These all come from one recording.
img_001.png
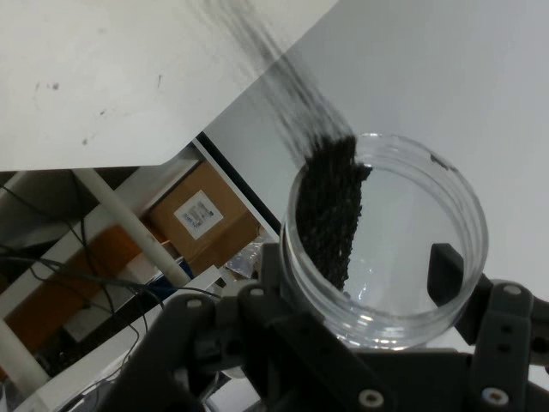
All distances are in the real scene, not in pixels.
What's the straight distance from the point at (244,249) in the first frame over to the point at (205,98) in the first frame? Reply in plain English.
My estimate is 0.739 m.

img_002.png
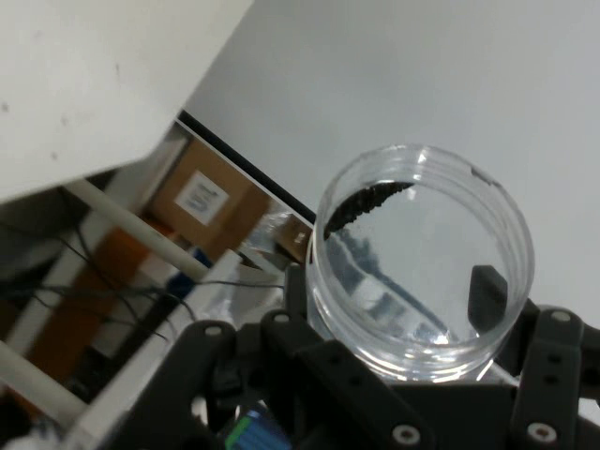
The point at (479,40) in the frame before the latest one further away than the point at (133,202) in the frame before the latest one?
No.

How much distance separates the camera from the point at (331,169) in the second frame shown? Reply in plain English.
Looks like 1.167 m.

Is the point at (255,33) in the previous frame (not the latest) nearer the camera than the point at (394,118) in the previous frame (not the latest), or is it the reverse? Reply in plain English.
It's the point at (255,33) in the previous frame (not the latest).

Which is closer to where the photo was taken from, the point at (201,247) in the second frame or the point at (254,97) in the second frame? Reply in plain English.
The point at (254,97) in the second frame, it seems.

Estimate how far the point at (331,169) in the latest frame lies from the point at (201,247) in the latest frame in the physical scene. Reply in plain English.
Roughly 0.455 m in a straight line.

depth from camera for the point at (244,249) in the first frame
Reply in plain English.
Maybe 1.394 m.

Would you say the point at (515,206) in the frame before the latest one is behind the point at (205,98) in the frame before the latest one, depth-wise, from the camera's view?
Yes.

